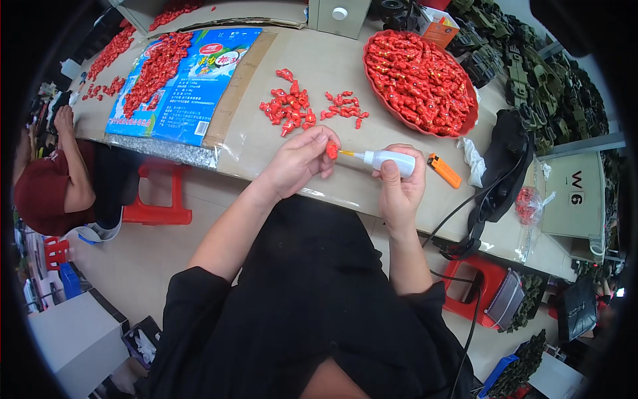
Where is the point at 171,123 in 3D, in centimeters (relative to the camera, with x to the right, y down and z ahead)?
(-29.1, -17.9, 28.0)

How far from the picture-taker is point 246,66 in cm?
28.7

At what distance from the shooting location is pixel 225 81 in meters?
0.284

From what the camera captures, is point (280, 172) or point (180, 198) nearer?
point (280, 172)

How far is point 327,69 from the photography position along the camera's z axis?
0.974 feet

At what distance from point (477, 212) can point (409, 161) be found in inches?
8.63

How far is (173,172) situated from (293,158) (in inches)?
39.95

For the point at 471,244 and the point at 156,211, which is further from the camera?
the point at 156,211

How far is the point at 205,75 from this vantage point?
0.917 ft

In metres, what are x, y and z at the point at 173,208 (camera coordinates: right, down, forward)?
(-0.822, -0.043, 0.899)

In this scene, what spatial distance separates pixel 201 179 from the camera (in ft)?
3.295

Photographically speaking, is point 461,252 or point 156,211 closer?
point 461,252

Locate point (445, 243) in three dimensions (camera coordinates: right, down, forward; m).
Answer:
(0.270, 0.059, 0.389)

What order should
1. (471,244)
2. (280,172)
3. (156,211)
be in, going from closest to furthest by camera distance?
1. (280,172)
2. (471,244)
3. (156,211)

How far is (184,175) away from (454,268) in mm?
1640

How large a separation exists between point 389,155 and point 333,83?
7.36 inches

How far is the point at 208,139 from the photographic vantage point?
0.294m

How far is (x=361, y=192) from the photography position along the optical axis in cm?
31.8

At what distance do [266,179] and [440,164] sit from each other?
0.283 m

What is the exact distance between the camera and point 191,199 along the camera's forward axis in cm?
101.9

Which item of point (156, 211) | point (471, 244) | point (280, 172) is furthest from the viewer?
point (156, 211)

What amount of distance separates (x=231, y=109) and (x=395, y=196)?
297 millimetres

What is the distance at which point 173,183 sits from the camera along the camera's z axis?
87.6cm
